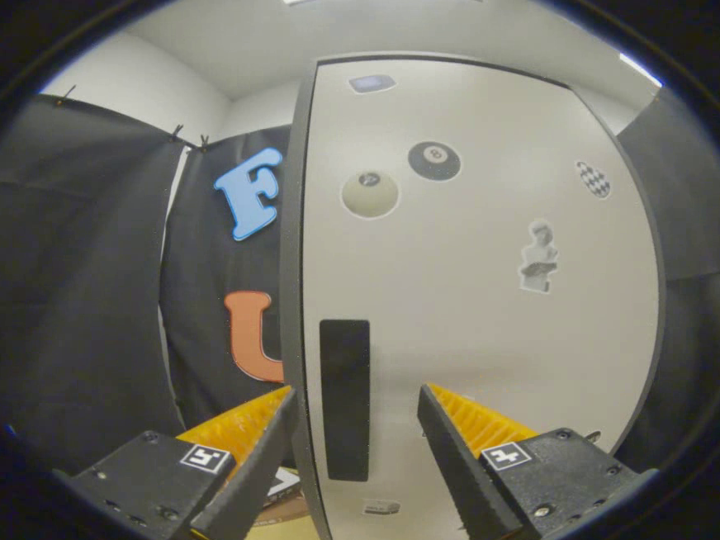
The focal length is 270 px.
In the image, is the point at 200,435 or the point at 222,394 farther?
the point at 222,394

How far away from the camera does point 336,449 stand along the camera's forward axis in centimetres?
15.1

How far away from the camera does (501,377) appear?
0.523 ft

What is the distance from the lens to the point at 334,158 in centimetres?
20.5

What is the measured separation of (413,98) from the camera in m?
0.210

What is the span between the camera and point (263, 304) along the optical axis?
0.722 m

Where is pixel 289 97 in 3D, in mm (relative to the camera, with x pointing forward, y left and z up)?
(1102, 352, 1053)

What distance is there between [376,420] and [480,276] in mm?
137

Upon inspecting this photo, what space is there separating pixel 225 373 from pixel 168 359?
259 mm

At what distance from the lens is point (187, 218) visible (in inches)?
31.32

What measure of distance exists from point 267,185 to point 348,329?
787 mm

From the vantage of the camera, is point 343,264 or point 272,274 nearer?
point 343,264

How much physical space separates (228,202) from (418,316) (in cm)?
84.1

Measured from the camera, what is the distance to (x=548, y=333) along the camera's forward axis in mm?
161

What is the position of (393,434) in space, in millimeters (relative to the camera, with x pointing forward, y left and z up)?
(158, -25, -134)

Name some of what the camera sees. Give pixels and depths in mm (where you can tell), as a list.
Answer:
- small bluish-grey rectangle (371, 84)
- cream-coloured ball (369, 194): 194 mm
- black eight-ball (434, 162): 193 mm
- room wall (145, 82)
- shoe cabinet door (474, 313): 170 mm
- booth wall (61, 296)

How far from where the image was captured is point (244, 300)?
0.730 meters
